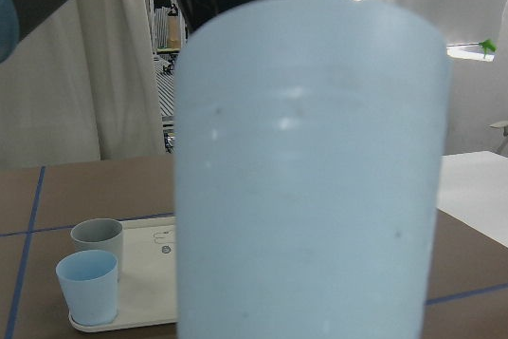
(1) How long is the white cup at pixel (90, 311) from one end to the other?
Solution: 3.8 inches
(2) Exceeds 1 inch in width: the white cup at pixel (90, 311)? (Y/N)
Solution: Y
